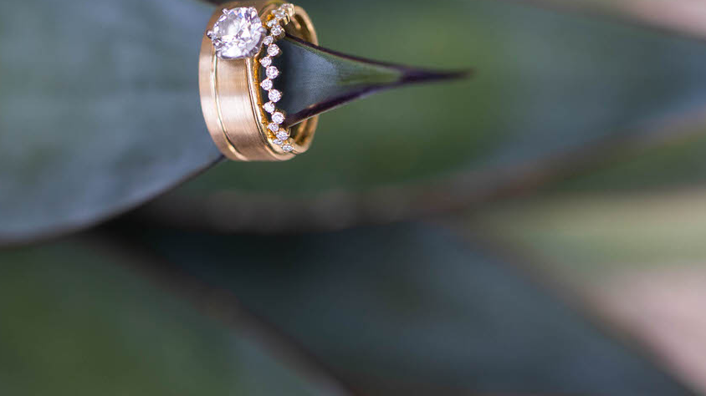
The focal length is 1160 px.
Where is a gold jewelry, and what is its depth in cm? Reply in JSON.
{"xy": [252, 79], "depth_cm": 14.9}
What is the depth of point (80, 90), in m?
0.176
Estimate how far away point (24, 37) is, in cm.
18.2
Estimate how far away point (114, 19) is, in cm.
16.4
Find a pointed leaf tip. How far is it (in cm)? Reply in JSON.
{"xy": [343, 78], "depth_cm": 13.8}
